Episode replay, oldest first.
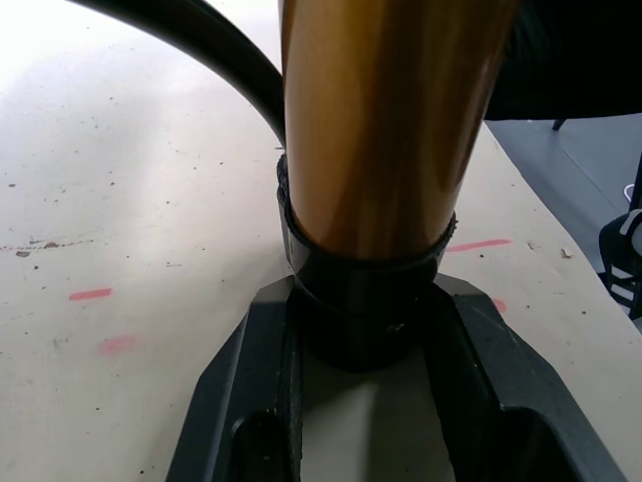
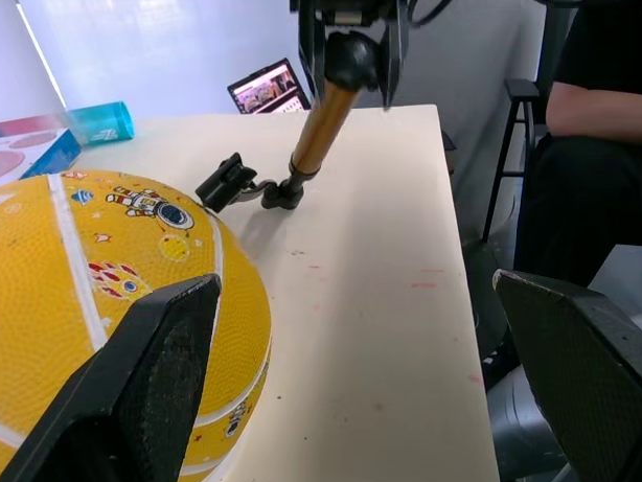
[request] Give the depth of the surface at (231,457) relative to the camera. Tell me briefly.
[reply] Depth: 0.238 meters.
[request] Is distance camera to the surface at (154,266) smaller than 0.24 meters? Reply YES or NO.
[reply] YES
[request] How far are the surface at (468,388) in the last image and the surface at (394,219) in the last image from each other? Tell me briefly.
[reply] I'd say 0.206 meters.
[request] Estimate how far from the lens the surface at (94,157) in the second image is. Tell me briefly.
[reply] It's about 0.678 meters away.
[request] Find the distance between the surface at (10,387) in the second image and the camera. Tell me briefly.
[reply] I'd say 0.133 meters.
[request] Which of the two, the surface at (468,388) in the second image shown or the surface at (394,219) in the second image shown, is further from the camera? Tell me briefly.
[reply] The farther one is the surface at (394,219) in the second image shown.
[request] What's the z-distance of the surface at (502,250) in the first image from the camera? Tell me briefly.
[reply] Looks like 0.117 meters.
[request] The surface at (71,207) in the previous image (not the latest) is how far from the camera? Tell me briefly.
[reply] Roughly 0.135 meters from the viewpoint.
